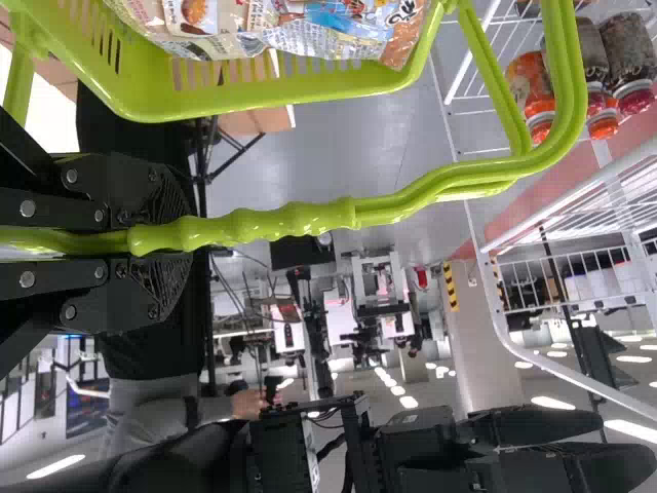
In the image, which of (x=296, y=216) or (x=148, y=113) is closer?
(x=296, y=216)

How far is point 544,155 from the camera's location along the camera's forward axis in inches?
7.01

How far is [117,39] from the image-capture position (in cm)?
29.9

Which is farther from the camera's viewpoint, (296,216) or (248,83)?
(248,83)

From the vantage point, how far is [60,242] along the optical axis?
0.14m

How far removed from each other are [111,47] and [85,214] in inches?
8.52

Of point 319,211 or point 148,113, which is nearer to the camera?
point 319,211

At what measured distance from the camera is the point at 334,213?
167 millimetres

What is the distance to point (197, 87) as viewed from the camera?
35.3 centimetres

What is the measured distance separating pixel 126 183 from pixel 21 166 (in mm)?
40

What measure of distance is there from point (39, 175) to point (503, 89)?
233 mm

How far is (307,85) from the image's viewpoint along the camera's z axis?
0.35 m

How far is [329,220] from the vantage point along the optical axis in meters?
0.17

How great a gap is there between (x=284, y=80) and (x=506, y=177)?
23.6 centimetres

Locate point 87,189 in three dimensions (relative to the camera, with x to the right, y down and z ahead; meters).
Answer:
(-0.085, -0.019, 0.142)

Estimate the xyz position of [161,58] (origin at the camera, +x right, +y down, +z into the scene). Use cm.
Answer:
(-14.4, -16.1, 34.8)

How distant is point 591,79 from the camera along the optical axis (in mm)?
529

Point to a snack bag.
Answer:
[334,31]
